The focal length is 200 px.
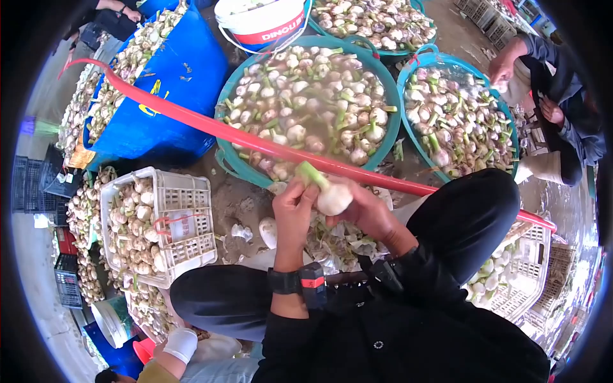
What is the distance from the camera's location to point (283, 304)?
278 millimetres

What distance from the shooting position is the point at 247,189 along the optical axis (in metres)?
0.677

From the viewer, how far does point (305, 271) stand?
0.262 m

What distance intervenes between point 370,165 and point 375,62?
0.344m

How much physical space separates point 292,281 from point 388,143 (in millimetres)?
403

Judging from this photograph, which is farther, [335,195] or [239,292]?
[239,292]

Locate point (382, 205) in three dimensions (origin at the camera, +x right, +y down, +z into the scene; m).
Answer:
(0.102, 0.004, 0.277)

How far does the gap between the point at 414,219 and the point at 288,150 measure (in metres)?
0.273

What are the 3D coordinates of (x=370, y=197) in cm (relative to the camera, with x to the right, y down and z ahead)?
(8.4, -0.7, 27.5)

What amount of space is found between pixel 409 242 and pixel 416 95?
0.467 metres

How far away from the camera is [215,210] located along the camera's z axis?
68.7 centimetres

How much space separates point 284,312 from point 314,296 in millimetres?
63

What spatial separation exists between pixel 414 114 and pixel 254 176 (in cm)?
49.0

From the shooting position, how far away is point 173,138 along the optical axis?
0.498 m

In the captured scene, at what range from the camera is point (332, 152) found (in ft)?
1.649

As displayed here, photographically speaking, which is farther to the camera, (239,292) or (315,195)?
(239,292)

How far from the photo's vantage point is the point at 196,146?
63.0 cm

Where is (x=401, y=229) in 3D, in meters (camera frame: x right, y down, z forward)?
(0.139, 0.041, 0.284)

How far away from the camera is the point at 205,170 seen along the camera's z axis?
0.699m

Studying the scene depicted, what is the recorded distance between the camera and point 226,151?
0.519 metres
